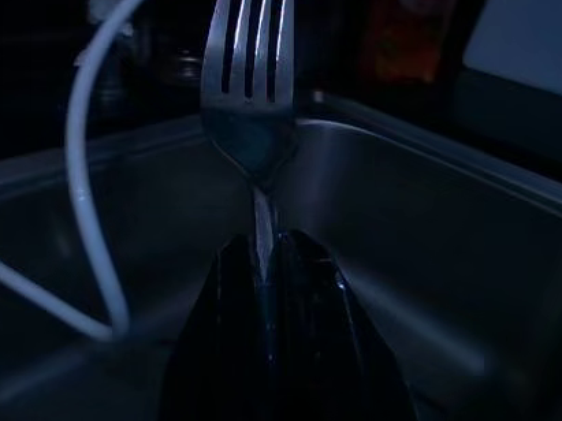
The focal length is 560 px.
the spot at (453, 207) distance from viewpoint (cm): 57.4
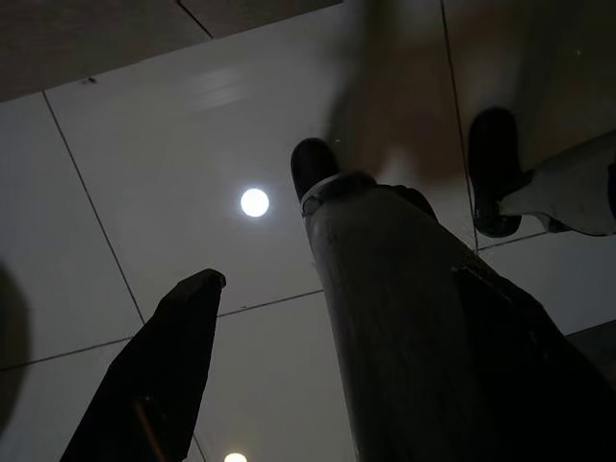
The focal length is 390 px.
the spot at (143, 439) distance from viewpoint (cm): 6.4
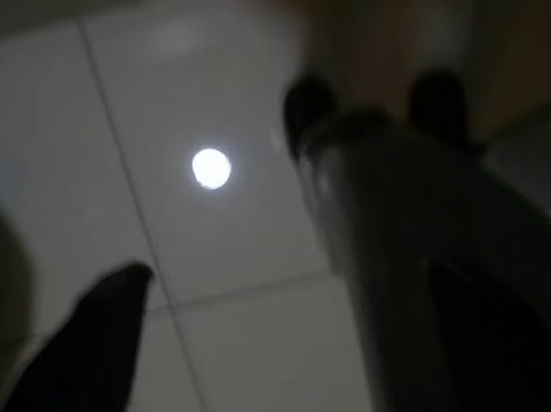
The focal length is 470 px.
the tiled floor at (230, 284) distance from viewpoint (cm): 65.9
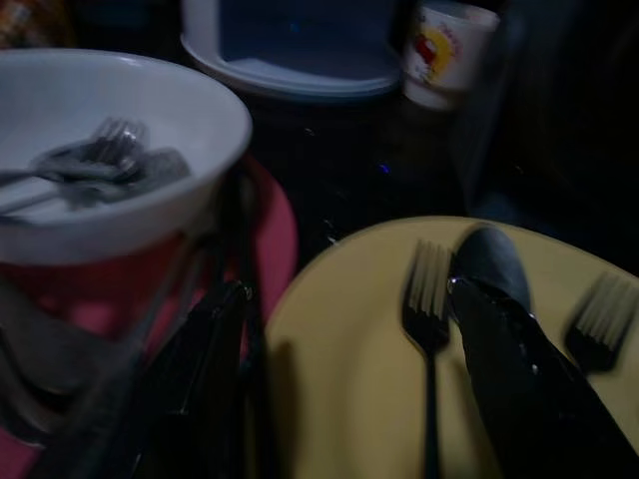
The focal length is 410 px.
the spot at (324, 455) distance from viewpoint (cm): 11.9
